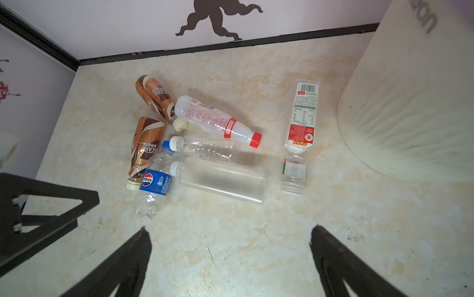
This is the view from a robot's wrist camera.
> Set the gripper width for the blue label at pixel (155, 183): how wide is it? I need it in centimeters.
about 5.4 cm
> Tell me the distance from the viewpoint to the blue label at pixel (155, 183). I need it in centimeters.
about 34.3 cm
